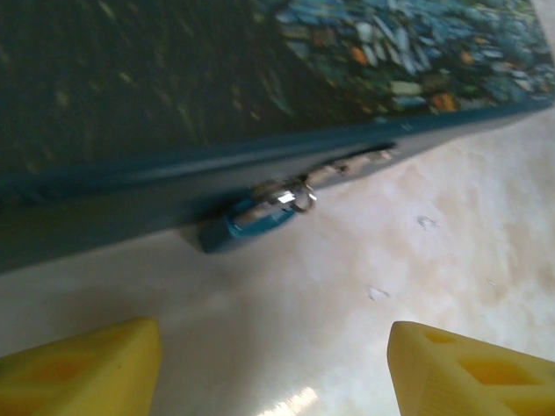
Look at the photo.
> Estimate the distance from the camera to the blue padlock at pixel <250, 219>.
0.091 meters
> How far is the Starry Night printed mat at pixel <172, 84> from me, looking through this camera?
0.041 meters
> Along the viewing direction, how far away is the point at <359, 216>?
0.153 meters
> From the camera, how far is the point at <467, 291>?
0.180 meters
> How much distance separates the camera from the point at <374, 283>?
0.149 meters
